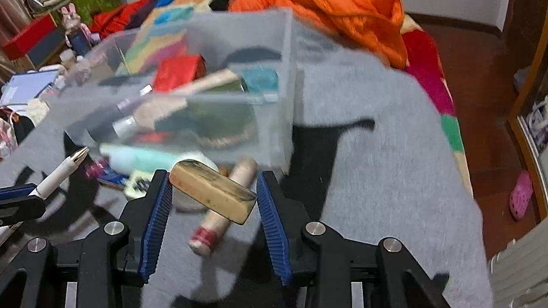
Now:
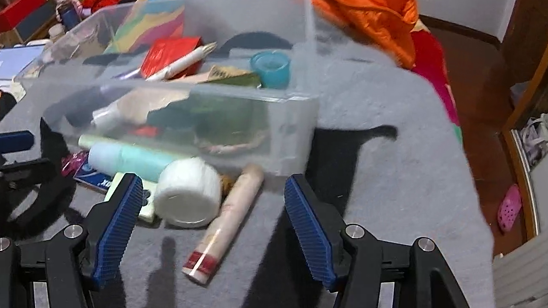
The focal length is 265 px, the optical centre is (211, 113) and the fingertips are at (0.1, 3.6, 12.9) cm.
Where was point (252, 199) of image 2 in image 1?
[246, 184]
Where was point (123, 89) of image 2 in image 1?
[136, 103]
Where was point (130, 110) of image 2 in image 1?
[143, 120]
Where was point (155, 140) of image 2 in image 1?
[163, 143]
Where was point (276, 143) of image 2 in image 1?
[261, 136]
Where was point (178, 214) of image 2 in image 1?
[185, 201]
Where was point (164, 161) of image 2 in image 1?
[172, 159]
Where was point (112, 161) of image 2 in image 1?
[130, 163]
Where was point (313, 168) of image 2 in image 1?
[299, 156]
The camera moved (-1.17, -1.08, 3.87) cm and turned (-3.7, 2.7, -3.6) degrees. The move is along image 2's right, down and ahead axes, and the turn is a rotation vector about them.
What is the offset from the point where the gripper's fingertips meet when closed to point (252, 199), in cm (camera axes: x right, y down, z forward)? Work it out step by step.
Match in image 1: (246, 184)
Lens distortion: small
Corrected for the turn = (246, 184) rotated by (3.7, -2.7, 3.6) degrees = (229, 167)
Parallax in y = 167 - 199 = -32 px
Pixels from centre = 167 - 113 = 54 px
Depth = (focal length × move down - pixels from centre × move ahead) / parallax = (265 × (-1.08) - 54 × 3.87) / (-32) = (-286.2 - 208.98) / (-32) = -495.18 / (-32) = 15.5 cm
Right of the camera ≈ 2.5 cm
Down from the camera ≈ 5.2 cm
From the fingertips = (right, down, depth) - fingertips = (2.5, 5.2, 15.5) - (0.1, 3.6, 12.9) = (2.4, 1.6, 2.6) cm
Between the fingers? no
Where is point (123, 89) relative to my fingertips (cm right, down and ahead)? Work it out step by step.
Match in image 1: (136, 103)
Lens distortion: small
Corrected for the turn = (136, 103) rotated by (3.7, -2.7, 3.6) degrees = (123, 80)
Parallax in y = 80 - 89 = -9 px, too small to triangulate
Depth ≈ 15.8 cm
Right of the camera ≈ -5.4 cm
Down from the camera ≈ -1.5 cm
From the fingertips = (right, down, depth) - fingertips = (-5.4, -1.5, 15.8) - (0.1, 3.6, 12.9) = (-5.5, -5.1, 2.9) cm
Between the fingers? no
